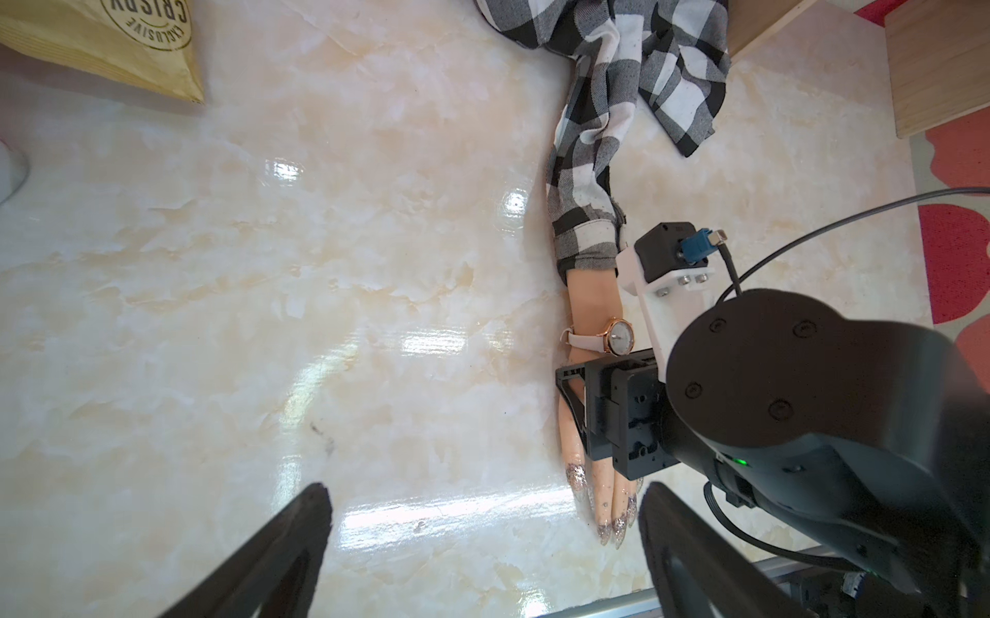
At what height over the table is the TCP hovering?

19.7 centimetres

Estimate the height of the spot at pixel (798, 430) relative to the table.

21.0 centimetres

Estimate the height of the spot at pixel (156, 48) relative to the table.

3.0 centimetres

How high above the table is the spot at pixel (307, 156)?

0.0 centimetres

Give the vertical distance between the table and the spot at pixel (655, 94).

1.7 centimetres

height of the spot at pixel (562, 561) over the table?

0.0 centimetres

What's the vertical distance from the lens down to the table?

29.2 centimetres

